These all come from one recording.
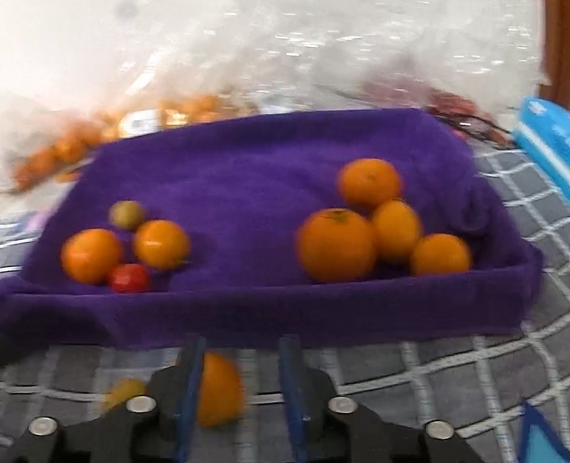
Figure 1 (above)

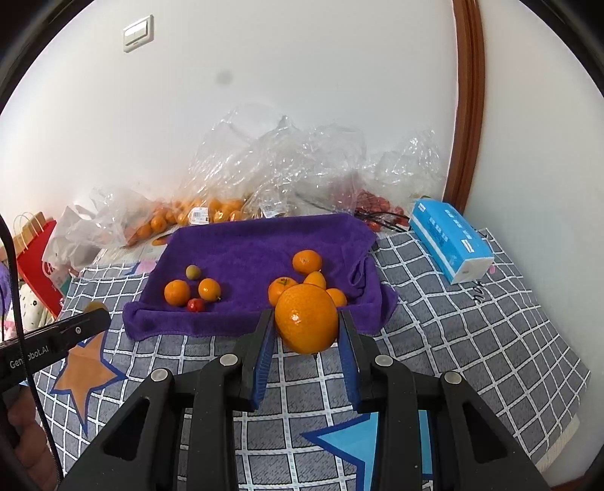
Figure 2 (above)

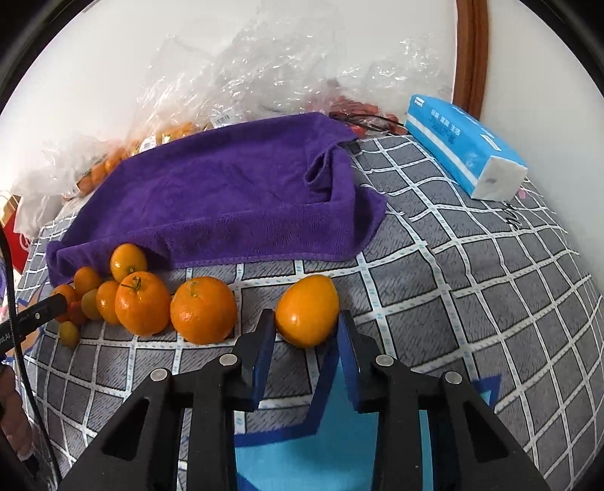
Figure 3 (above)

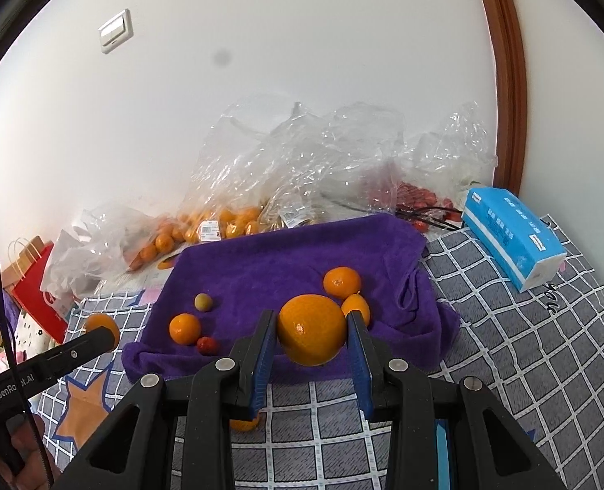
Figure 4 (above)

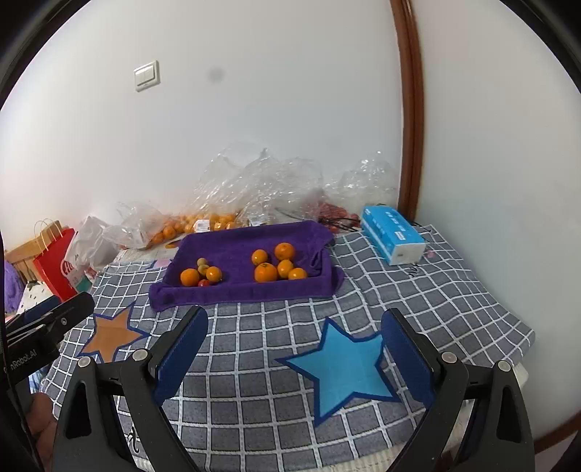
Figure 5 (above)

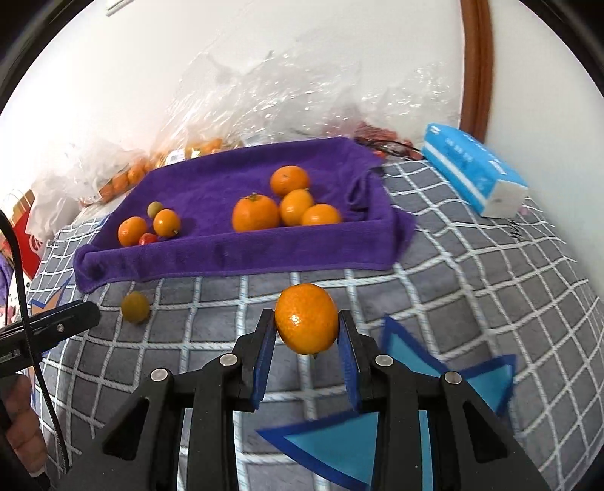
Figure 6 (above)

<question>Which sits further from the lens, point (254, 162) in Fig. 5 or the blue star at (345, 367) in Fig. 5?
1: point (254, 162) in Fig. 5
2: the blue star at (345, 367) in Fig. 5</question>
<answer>1</answer>
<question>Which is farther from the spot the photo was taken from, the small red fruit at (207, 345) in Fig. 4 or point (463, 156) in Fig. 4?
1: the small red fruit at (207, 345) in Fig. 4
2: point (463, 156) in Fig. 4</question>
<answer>2</answer>
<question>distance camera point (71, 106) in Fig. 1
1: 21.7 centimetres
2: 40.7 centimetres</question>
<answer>2</answer>
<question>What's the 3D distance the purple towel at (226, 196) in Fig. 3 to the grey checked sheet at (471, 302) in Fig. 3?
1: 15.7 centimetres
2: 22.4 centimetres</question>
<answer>2</answer>
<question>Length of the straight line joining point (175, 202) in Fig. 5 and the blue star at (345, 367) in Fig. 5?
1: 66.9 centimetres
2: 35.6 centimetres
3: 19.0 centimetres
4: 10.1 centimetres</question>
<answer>1</answer>
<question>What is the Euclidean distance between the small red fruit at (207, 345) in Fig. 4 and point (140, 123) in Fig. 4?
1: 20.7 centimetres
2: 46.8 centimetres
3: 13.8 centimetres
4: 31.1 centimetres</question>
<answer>2</answer>
